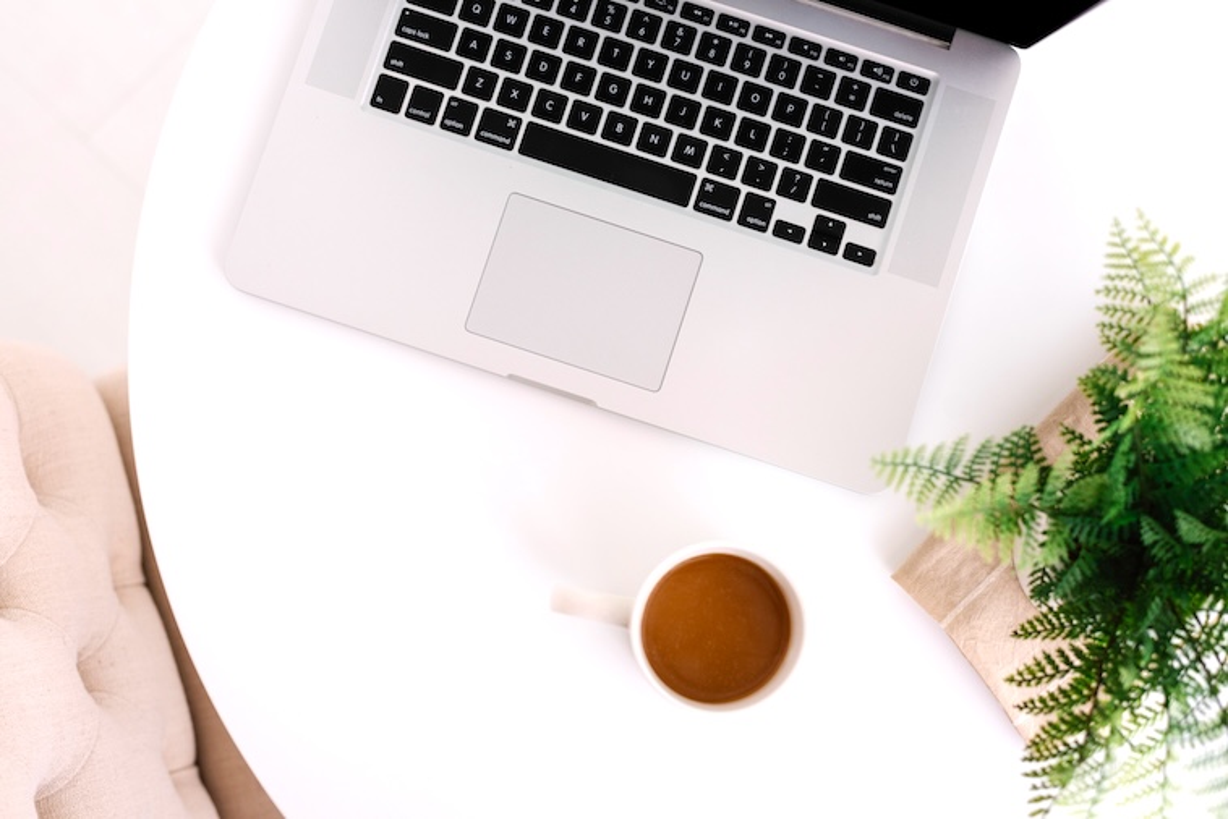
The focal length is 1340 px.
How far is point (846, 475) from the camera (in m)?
0.69
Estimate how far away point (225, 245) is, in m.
0.71
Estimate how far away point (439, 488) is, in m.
0.70
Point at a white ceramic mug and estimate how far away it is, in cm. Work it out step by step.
Pixel: (707, 625)
Edges: (551, 599), (801, 641)
Size in the image = √((801 - 551)² + (641 - 599)²) = 254 px
Actual size ≈ 12.5 cm
Depth = focal length · actual size / size in the image = 1340 · 12.5 / 254 = 65.9 cm
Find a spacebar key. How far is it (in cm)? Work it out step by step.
Pixel: (608, 164)
Edges: (524, 136), (692, 191)
Size in the image = √((692 - 524)² + (191 - 136)²) = 177 px
Actual size ≈ 9.2 cm
Depth = focal length · actual size / size in the image = 1340 · 9.2 / 177 = 69.6 cm
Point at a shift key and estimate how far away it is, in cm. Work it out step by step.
Pixel: (852, 203)
Edges: (815, 190), (888, 214)
Size in the image = √((888 - 815)² + (214 - 190)²) = 77 px
Actual size ≈ 4.0 cm
Depth = focal length · actual size / size in the image = 1340 · 4.0 / 77 = 69.6 cm
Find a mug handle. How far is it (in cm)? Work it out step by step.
Pixel: (593, 606)
Edges: (551, 596), (631, 612)
Size in the image = √((631 - 551)² + (612 - 596)²) = 82 px
Actual size ≈ 3.9 cm
Depth = focal length · actual size / size in the image = 1340 · 3.9 / 82 = 63.7 cm
